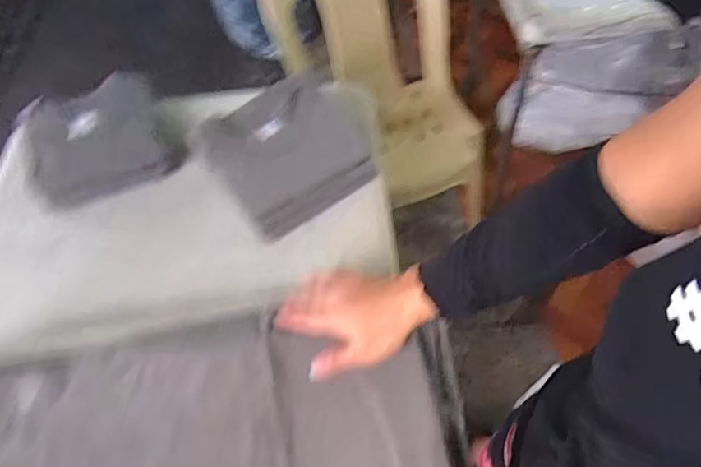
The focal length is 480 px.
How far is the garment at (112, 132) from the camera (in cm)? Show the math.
Edges: (34, 186), (181, 136)
Actual size ≈ 23.9 cm
Size in pixels = √((181 - 34)² + (186 - 136)²) = 155 px
Depth = focal length × actual size / size in pixels = 480 × 23.9 / 155 = 74.0 cm
